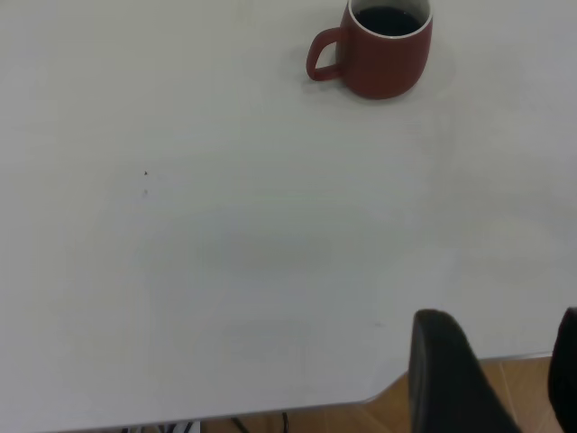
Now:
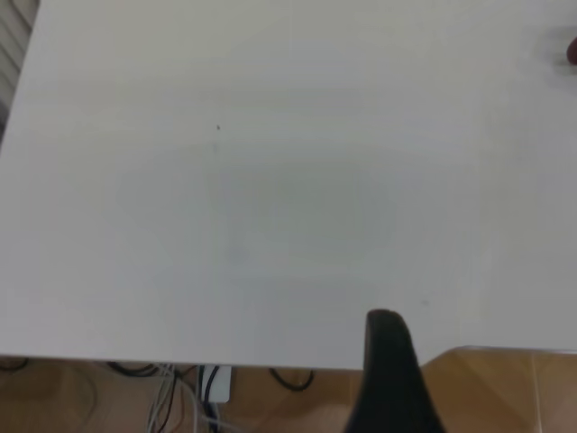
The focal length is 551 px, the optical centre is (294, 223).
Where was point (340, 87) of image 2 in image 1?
[265, 120]
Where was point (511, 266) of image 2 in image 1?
[455, 275]
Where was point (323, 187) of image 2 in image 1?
[258, 219]
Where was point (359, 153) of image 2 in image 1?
[291, 182]
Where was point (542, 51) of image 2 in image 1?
[455, 67]
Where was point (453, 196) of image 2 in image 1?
[390, 213]
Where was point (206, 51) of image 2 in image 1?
[126, 99]
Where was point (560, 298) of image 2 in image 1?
[507, 301]
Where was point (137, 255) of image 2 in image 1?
[67, 314]
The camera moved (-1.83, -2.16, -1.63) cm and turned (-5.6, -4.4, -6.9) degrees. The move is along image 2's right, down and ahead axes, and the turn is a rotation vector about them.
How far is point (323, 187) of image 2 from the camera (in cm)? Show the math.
Same point in image 1: (258, 219)
Lens distortion: small
With the camera's turn undone = (258, 219) rotated by (5.6, 4.4, 6.9) degrees = (304, 163)
Disparity in y = 163 - 187 = -24 px
Pixels from centre = 163 - 223 = -60 px
Depth = (focal length * move down - pixels from centre * move ahead) / disparity = (551 * (-2.16) - (-60) * (-1.63)) / (-24) = (-1190.16 - 97.8) / (-24) = -1287.96 / (-24) = 53.7 cm
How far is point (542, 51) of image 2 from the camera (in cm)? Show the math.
Same point in image 1: (455, 67)
Lens distortion: small
With the camera's turn undone = (455, 67) rotated by (5.6, 4.4, 6.9) degrees = (530, 26)
Disparity in y = 26 - 51 = -25 px
Pixels from centre = 26 - 223 = -197 px
Depth = (focal length * move down - pixels from centre * move ahead) / disparity = (551 * (-2.16) - (-197) * (-1.63)) / (-25) = (-1190.16 - 321.11) / (-25) = -1511.27 / (-25) = 60.5 cm
